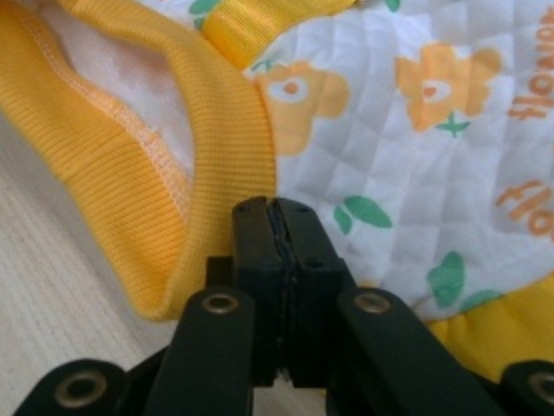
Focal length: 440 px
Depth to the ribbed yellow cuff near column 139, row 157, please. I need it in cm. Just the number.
9.3
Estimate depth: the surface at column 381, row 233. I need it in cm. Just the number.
9.1
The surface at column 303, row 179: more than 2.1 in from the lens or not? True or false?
true
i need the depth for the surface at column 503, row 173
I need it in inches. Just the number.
4.2
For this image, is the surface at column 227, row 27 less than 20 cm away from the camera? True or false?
true
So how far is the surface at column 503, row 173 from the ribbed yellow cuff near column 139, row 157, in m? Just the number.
0.084
